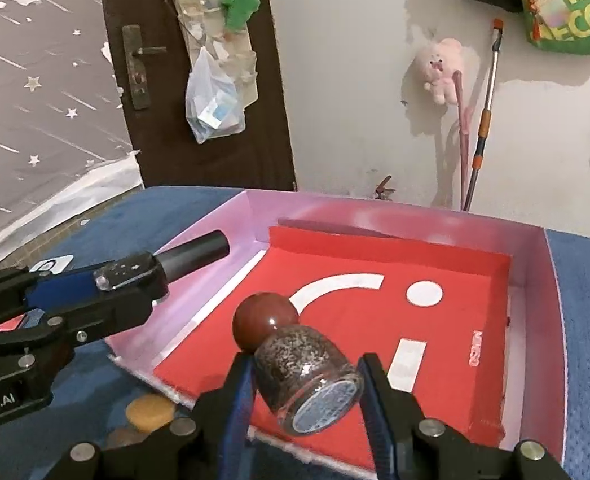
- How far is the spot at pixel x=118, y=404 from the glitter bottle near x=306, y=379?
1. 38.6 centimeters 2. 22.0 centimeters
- 2. 22.0 centimeters
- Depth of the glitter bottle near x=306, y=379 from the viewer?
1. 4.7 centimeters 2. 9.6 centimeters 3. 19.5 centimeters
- 2. 9.6 centimeters
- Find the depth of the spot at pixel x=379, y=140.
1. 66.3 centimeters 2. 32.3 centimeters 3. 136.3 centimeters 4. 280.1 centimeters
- 3. 136.3 centimeters
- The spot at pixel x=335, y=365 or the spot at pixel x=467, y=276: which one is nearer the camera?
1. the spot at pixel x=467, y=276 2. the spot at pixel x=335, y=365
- 2. the spot at pixel x=335, y=365
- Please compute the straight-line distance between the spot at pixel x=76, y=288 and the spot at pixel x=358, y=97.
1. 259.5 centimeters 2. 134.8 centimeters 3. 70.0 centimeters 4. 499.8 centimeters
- 2. 134.8 centimeters
